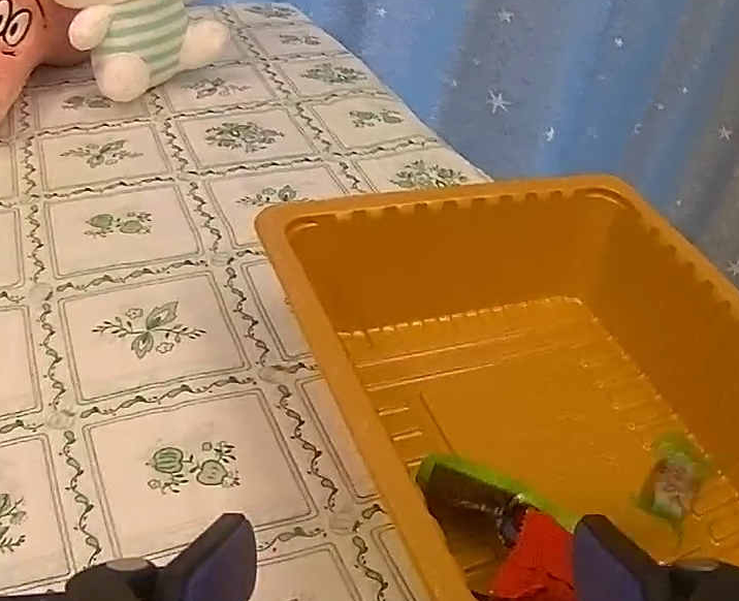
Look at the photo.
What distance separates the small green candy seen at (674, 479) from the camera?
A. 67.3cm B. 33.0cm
B
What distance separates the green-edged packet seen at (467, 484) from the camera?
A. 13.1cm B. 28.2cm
B
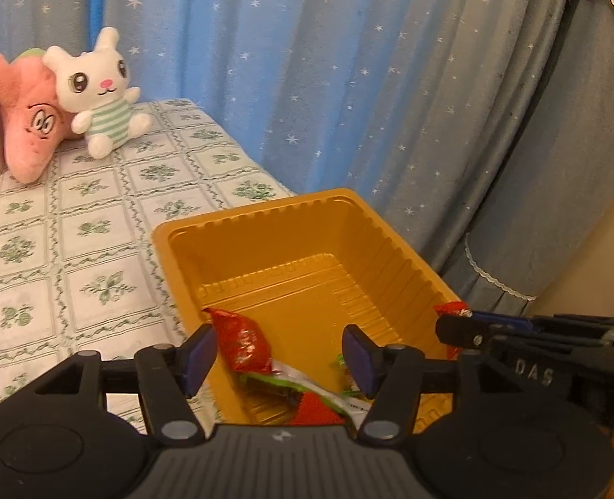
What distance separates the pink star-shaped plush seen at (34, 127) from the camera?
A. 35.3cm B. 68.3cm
A
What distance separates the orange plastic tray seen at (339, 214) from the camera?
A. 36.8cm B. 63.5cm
A
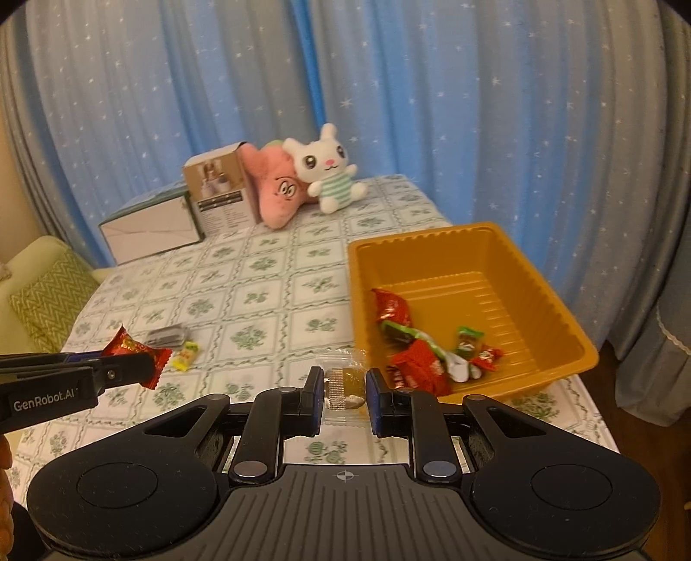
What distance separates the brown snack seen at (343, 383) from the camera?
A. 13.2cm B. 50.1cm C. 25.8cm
A
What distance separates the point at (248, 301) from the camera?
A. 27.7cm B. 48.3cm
B
